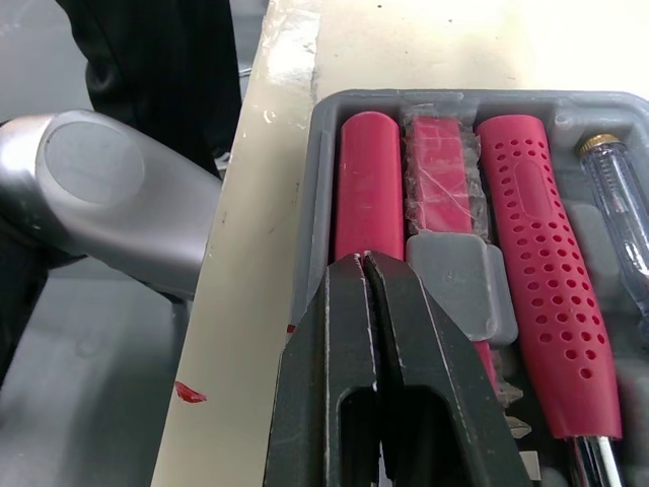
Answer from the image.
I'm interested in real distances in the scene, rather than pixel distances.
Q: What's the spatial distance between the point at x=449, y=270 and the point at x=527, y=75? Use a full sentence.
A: Between the point at x=449, y=270 and the point at x=527, y=75, the distance is 12.8 centimetres.
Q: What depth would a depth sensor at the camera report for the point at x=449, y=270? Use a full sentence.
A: The point at x=449, y=270 sits 10.3 centimetres from the camera.
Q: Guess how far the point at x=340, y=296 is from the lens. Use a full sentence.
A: From where the picture was taken, the point at x=340, y=296 is about 7.3 centimetres away.
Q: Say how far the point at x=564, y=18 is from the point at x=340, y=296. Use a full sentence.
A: Going straight from the point at x=564, y=18 to the point at x=340, y=296 covers 21.2 centimetres.
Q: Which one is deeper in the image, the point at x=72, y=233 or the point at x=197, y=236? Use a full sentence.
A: Comparing the point at x=197, y=236 with the point at x=72, y=233, the object at greater depth is the point at x=197, y=236.
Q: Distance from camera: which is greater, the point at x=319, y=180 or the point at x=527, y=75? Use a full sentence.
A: As for the point at x=319, y=180 and the point at x=527, y=75, the farther away is the point at x=527, y=75.
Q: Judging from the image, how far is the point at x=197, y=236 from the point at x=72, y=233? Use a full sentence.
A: distance from the point at x=197, y=236 to the point at x=72, y=233 is roughly 7.3 centimetres
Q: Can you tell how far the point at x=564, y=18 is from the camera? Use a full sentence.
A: Seen from the camera, the point at x=564, y=18 lies at a depth of 19.6 centimetres.
